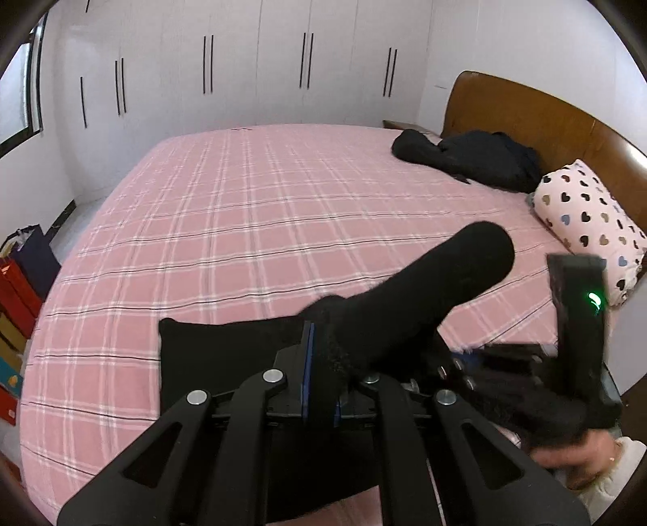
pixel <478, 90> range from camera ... 119.2 cm
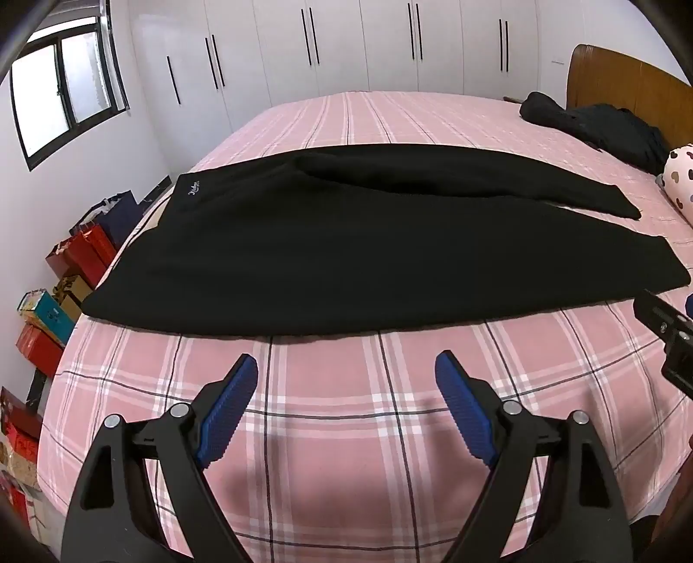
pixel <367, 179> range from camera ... 29.8 cm
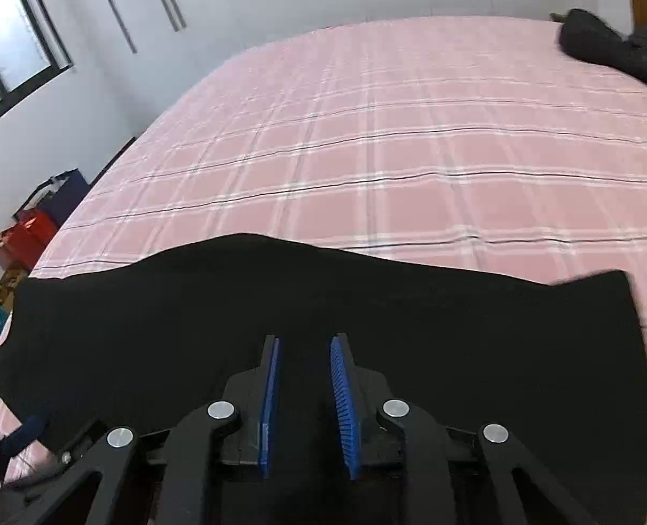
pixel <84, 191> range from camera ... 133.2 cm
